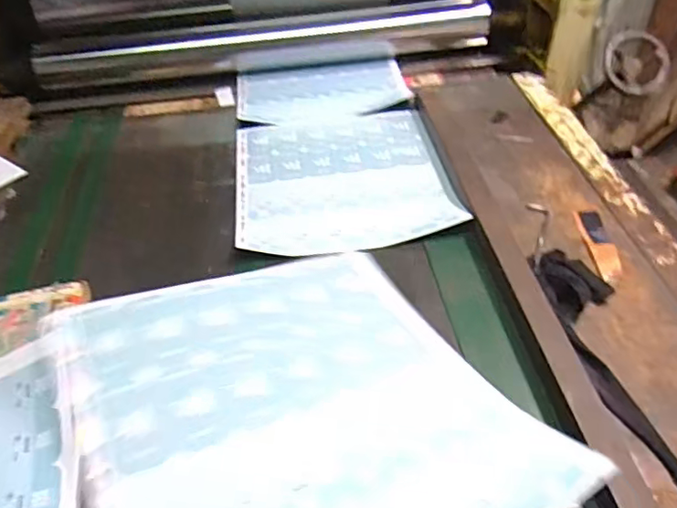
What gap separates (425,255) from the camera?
2.783ft

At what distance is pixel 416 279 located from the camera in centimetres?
81.9

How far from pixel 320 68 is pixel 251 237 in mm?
612

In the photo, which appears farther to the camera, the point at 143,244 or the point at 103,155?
the point at 103,155

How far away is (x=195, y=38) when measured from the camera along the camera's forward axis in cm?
132.9

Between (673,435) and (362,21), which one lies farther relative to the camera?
(362,21)

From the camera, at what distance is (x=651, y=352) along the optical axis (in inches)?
27.48

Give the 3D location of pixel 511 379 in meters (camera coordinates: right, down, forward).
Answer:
(0.206, 0.150, 0.685)

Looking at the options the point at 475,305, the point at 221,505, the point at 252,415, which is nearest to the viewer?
the point at 221,505

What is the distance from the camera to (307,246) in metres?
0.876

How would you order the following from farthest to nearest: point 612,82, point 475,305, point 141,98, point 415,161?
point 141,98, point 612,82, point 415,161, point 475,305

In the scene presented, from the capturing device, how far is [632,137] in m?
2.388

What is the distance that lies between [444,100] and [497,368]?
663 millimetres

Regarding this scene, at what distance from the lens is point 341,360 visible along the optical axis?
1.902ft

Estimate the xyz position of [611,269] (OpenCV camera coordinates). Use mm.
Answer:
(378, 21, 804)

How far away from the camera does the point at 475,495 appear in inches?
17.62

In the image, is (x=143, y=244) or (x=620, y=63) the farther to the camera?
(x=620, y=63)

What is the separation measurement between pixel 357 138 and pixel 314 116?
12.5cm

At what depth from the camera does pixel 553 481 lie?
440mm

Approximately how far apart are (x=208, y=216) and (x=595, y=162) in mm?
668

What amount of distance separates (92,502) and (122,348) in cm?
15.0

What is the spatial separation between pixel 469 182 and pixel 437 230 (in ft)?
0.509

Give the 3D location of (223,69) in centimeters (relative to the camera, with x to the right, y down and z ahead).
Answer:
(-26.7, -42.6, 133.6)
